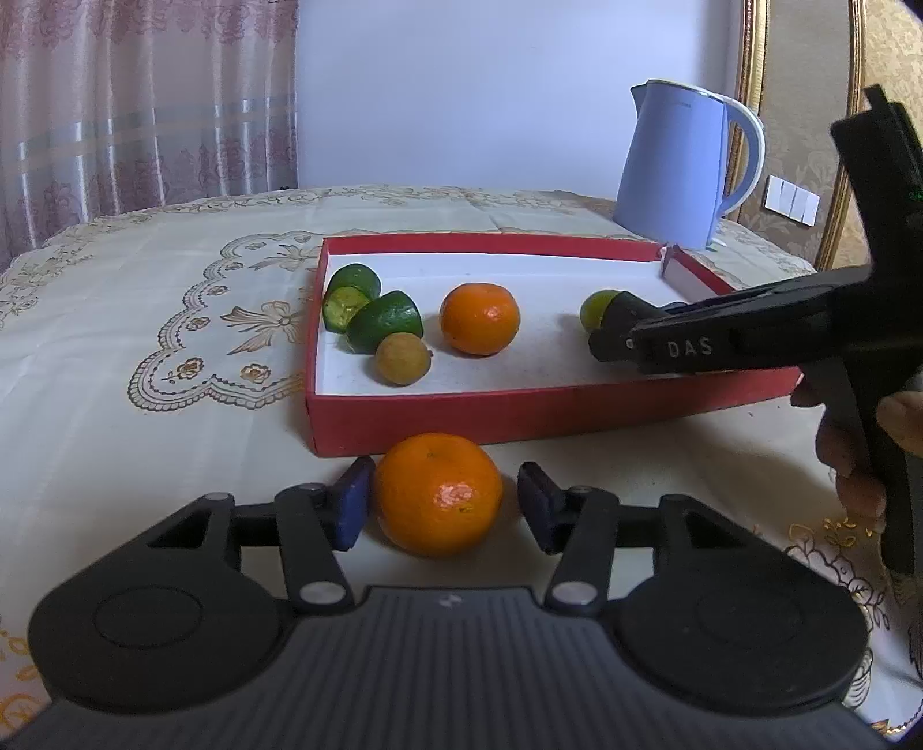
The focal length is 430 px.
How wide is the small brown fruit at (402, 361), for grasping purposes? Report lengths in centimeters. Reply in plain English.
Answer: A gripper closing on the small brown fruit at (402, 361) needs an opening of about 2.6 centimeters.
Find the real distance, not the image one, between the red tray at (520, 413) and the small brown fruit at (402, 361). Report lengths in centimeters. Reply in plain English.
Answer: As the crow flies, the red tray at (520, 413) to the small brown fruit at (402, 361) is 6.3 centimeters.
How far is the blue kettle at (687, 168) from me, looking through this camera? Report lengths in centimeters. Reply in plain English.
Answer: The blue kettle at (687, 168) is at a depth of 46.1 centimeters.
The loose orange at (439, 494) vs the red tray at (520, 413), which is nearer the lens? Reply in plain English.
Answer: When the loose orange at (439, 494) and the red tray at (520, 413) are compared by distance to the camera, the closer is the loose orange.
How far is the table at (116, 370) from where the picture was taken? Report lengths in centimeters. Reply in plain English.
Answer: From where the picture was taken, the table at (116, 370) is about 20.5 centimeters away.
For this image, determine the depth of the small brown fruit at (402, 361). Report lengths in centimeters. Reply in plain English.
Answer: From the viewpoint of this photo, the small brown fruit at (402, 361) is 20.5 centimeters away.
